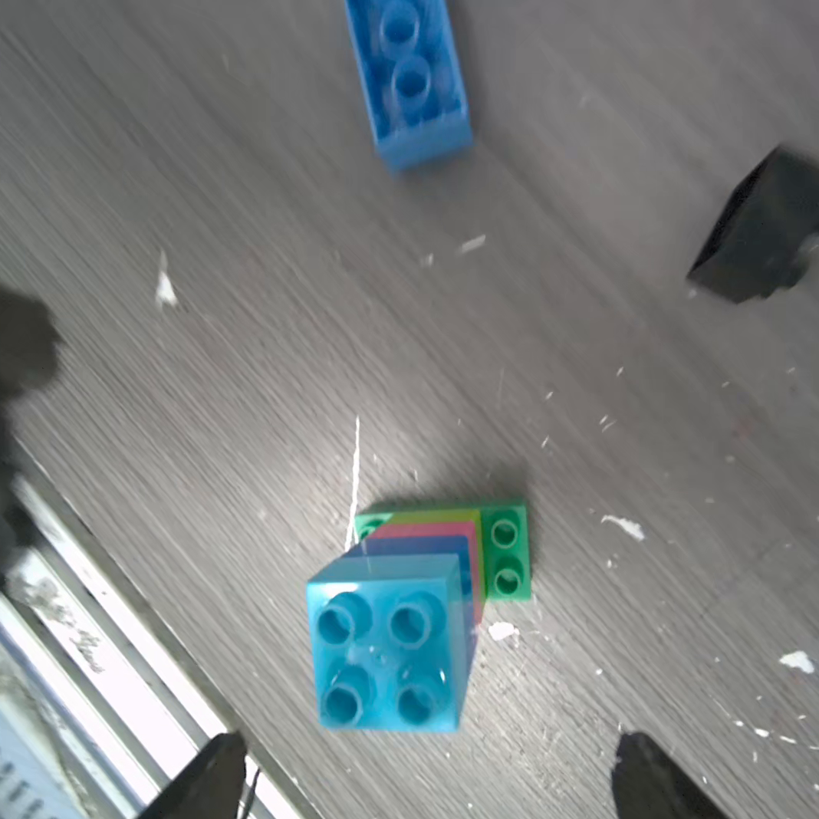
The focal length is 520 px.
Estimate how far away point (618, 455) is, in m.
0.186
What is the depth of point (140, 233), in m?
0.211
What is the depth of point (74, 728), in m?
0.244
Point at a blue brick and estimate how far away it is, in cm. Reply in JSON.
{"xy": [398, 29], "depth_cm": 16.5}
